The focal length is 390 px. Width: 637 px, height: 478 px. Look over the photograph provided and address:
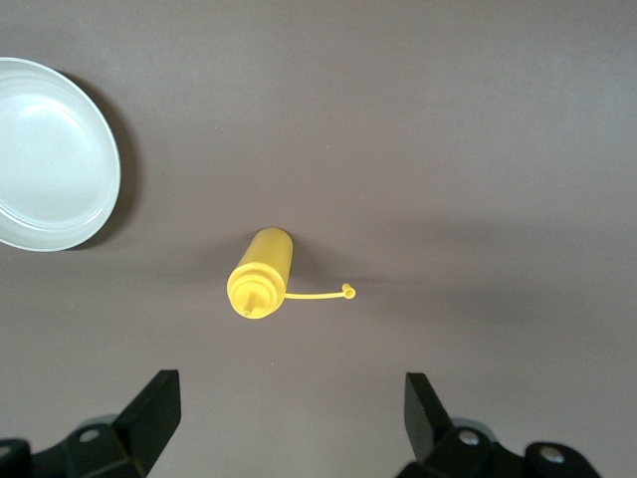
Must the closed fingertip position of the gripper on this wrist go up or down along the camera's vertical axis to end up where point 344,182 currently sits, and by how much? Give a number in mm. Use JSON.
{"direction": "up", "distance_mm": 124}

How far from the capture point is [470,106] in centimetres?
40.3

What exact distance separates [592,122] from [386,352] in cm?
34.3

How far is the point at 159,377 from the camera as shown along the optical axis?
0.14 metres

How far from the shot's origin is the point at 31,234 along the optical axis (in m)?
0.43

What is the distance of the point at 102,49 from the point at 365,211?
1.067 feet

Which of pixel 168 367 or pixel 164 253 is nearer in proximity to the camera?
pixel 164 253

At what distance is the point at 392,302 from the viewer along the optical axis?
1.516 ft

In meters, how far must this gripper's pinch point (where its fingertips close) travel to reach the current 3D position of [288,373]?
0.35

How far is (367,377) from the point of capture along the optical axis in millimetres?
489

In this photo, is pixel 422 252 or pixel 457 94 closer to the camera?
pixel 457 94

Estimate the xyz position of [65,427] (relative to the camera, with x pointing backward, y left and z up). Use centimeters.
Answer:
(-51.9, 34.8, -25.4)

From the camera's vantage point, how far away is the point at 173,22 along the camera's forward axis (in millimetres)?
388

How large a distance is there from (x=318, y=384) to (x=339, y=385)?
0.03 m

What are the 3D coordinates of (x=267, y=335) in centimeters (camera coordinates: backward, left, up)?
(-47.7, 6.7, -11.7)

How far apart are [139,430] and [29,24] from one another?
18.12 inches

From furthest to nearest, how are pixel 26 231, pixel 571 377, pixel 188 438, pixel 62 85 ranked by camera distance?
pixel 188 438 → pixel 571 377 → pixel 26 231 → pixel 62 85

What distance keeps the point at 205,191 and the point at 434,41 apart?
0.947 feet

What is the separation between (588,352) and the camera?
0.47m

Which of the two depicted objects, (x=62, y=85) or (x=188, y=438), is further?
(x=188, y=438)

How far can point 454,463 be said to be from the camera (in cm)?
9.4

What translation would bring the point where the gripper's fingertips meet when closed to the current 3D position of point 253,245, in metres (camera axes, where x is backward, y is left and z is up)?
(-0.213, 0.055, 0.055)

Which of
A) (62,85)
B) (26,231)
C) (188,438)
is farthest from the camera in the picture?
(188,438)

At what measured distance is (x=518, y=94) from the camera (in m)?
0.40

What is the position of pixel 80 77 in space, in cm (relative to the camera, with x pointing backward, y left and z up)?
(-40.3, 25.5, 17.3)

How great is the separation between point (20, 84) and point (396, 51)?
388mm

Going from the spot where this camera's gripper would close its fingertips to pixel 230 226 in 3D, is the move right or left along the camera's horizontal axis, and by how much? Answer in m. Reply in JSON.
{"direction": "left", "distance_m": 0.093}
